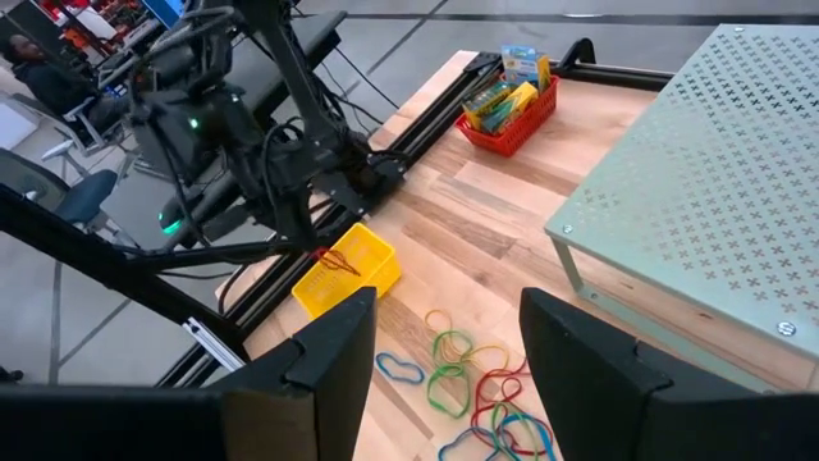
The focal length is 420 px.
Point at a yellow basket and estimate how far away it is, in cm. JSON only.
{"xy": [325, 286], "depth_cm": 67.0}
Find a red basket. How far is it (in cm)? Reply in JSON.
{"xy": [504, 145], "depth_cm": 66.3}
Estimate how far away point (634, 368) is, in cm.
6.4
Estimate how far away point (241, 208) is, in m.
0.443
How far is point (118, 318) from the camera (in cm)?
276.3
